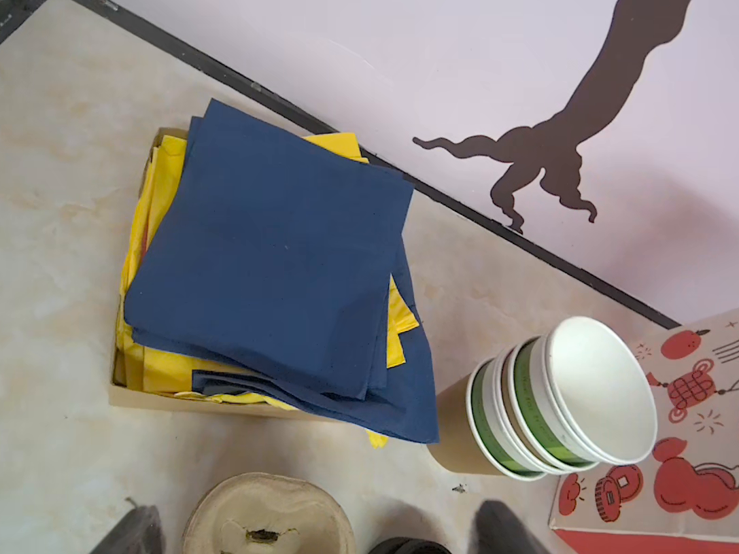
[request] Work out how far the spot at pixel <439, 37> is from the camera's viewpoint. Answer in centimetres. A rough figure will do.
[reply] 47 centimetres
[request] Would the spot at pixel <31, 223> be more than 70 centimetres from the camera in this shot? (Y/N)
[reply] N
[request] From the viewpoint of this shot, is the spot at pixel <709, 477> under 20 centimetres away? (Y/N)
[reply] N
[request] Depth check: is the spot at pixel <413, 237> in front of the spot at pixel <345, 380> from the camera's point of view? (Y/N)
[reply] N
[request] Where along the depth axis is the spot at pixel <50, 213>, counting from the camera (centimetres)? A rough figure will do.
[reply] 34 centimetres
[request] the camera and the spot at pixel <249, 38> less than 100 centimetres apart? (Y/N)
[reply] Y
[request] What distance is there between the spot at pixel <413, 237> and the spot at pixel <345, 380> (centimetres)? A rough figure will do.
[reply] 22 centimetres
